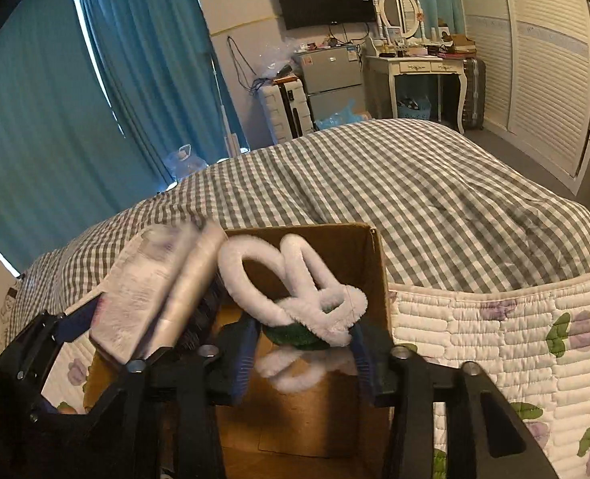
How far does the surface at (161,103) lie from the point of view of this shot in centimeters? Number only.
158.3
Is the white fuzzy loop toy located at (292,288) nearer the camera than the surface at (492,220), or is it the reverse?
white fuzzy loop toy located at (292,288)
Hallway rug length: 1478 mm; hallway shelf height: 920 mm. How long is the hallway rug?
1478 mm
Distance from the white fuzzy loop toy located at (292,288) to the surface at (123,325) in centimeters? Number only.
10.1
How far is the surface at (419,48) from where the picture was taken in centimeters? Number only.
128.0
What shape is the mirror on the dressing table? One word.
Oval
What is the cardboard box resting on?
the bed
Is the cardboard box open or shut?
The cardboard box is open.
